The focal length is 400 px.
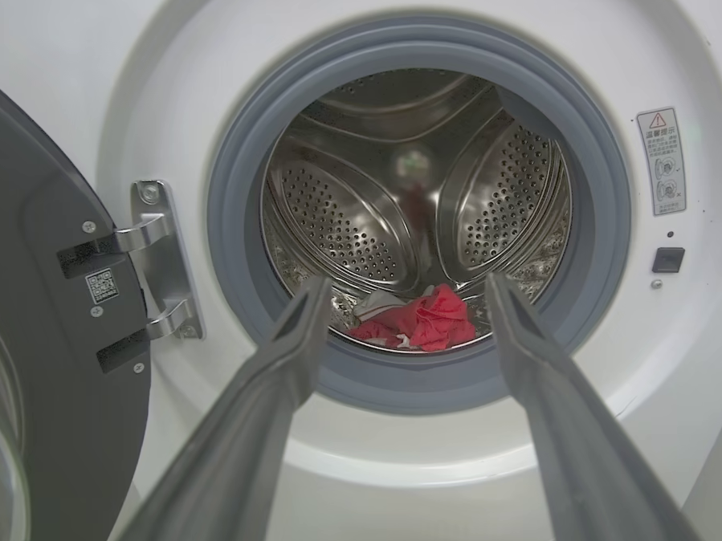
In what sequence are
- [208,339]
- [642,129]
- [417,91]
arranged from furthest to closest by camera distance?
[417,91] → [208,339] → [642,129]

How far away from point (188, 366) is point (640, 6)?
459 mm

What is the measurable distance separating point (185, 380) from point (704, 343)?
46.7 cm

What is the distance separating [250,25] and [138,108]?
101mm

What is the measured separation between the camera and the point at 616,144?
0.860 ft

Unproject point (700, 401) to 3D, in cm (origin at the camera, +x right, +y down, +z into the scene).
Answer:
(31.7, 12.5, 32.6)

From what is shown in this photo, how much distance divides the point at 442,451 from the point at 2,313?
37.2 cm

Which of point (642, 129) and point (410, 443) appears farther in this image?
point (410, 443)

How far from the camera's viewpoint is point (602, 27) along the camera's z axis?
9.04 inches

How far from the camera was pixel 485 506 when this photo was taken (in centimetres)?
41.6

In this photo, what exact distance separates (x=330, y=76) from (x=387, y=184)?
0.42 m

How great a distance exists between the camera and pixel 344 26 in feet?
0.84

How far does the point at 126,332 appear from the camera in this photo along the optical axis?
0.31 m

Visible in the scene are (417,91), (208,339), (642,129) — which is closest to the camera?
(642,129)

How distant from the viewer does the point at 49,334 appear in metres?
0.27

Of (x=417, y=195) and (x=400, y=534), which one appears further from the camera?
(x=417, y=195)

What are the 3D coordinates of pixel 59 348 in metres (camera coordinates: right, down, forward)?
(-0.193, 0.050, 0.276)

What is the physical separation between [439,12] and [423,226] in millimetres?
482

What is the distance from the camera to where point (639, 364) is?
333mm

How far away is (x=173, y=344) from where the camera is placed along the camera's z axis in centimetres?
38.5

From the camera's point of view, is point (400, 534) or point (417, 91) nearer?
point (400, 534)

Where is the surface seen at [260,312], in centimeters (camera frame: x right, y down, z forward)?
(-8.8, 3.7, 36.4)

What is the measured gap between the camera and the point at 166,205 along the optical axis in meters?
0.33
